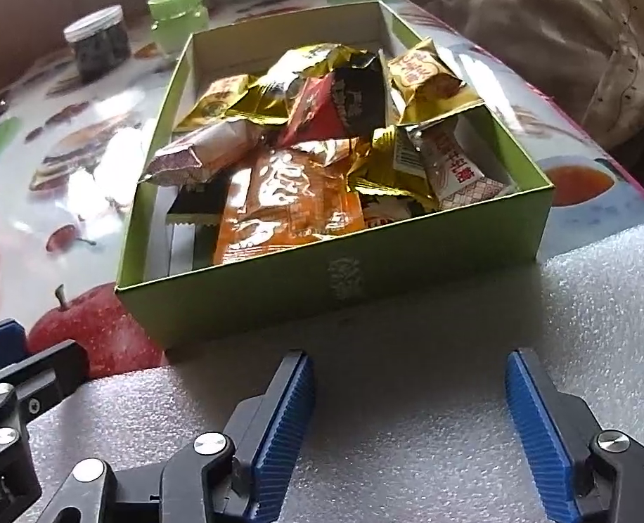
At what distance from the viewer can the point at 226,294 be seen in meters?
0.14

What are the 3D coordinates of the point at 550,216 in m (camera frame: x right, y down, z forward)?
(0.095, -0.019, 0.162)

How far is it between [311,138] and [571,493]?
0.523 feet

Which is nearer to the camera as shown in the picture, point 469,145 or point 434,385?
point 434,385

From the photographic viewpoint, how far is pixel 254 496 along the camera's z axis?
0.235ft

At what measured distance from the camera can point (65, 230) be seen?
0.704 ft

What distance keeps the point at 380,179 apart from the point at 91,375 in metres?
0.14

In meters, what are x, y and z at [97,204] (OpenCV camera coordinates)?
(-0.131, -0.031, 0.225)

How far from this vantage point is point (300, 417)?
0.344ft

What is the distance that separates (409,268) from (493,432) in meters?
0.06

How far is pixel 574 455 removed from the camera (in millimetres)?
64

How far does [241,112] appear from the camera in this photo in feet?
0.68

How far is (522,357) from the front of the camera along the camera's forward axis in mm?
101

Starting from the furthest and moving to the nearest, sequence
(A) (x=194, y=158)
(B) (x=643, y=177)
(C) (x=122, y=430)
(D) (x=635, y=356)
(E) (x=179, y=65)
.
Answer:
(B) (x=643, y=177) > (E) (x=179, y=65) > (A) (x=194, y=158) > (C) (x=122, y=430) > (D) (x=635, y=356)

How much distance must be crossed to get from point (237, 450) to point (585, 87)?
0.61 meters

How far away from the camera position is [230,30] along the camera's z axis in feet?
0.95

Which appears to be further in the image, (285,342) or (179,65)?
(179,65)

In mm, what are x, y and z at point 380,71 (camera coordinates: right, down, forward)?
(21, -76, 160)

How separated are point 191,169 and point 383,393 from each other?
0.10 m

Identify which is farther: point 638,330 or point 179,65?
point 179,65

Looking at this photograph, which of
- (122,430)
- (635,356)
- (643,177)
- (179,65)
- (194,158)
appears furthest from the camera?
(643,177)

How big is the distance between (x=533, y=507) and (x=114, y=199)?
238 mm

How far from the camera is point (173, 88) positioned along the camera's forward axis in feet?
0.75
